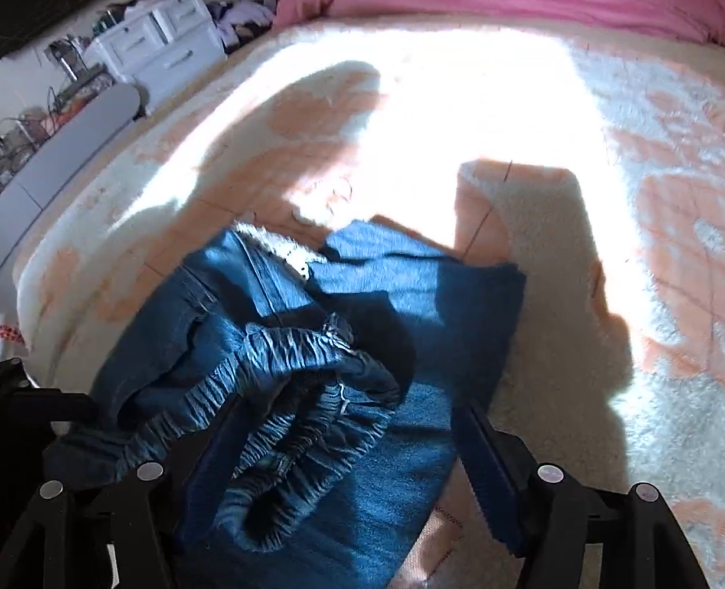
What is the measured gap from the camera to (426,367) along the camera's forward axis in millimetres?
145

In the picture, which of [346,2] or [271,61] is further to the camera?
[346,2]

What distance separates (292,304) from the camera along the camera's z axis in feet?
0.533

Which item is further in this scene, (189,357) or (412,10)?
(412,10)

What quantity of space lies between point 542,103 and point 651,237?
0.585ft

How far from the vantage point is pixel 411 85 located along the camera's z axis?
0.349 meters

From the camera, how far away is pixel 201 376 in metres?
0.142

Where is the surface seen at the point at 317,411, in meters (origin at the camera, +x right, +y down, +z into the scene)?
(-0.016, 0.043, 0.128)

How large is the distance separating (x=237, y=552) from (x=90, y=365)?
8.42 inches

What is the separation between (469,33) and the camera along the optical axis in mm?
437

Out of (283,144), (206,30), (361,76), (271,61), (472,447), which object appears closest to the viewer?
(472,447)

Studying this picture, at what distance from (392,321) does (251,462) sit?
8.4cm

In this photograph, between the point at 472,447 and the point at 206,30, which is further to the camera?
the point at 206,30

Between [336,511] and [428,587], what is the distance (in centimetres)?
5.0

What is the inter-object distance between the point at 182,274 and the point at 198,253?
16mm

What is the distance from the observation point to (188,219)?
1.006ft

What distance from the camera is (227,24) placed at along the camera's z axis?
4.308 feet

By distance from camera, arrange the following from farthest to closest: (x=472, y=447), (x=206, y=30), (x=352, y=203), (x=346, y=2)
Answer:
(x=206, y=30) → (x=346, y=2) → (x=352, y=203) → (x=472, y=447)

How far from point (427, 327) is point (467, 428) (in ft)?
0.203

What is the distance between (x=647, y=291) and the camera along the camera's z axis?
0.149 metres

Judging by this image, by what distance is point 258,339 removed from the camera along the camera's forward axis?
12.6 cm

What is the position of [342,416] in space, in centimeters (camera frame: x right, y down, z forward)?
(-0.7, 4.5, 12.8)

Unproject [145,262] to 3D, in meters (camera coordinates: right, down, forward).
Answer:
(-0.198, -0.031, 0.288)
